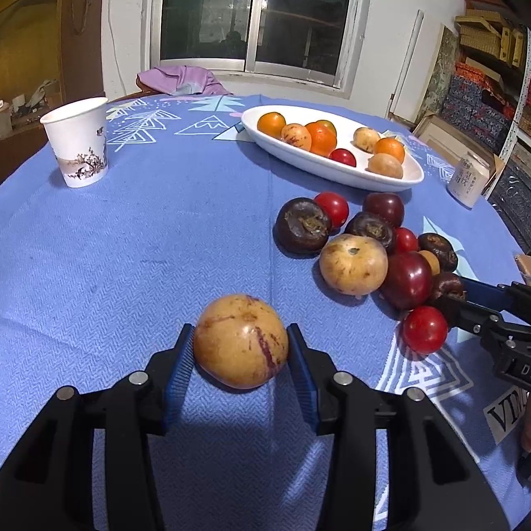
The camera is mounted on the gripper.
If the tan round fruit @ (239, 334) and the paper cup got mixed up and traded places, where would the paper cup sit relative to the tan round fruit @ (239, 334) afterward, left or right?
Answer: Right
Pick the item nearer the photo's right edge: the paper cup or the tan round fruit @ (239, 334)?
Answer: The tan round fruit
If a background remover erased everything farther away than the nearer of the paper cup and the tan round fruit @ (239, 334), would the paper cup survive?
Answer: No
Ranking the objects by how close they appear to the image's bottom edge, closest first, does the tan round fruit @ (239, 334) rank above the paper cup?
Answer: Yes
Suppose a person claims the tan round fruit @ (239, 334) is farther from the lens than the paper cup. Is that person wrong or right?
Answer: Wrong
